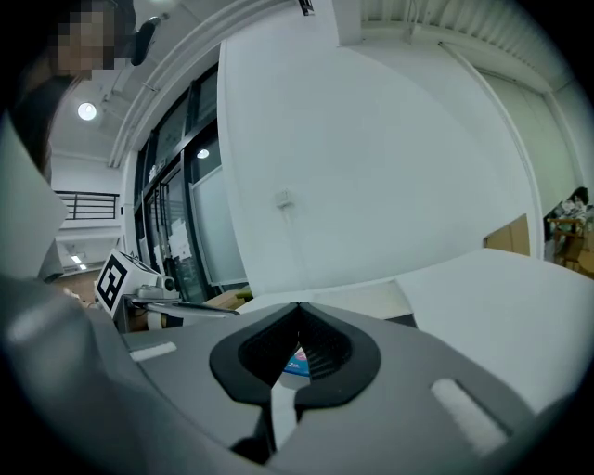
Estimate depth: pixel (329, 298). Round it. 37cm
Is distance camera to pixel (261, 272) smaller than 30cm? no
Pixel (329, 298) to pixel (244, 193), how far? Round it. 77cm
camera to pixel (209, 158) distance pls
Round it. 141cm
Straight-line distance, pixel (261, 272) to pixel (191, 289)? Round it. 143cm
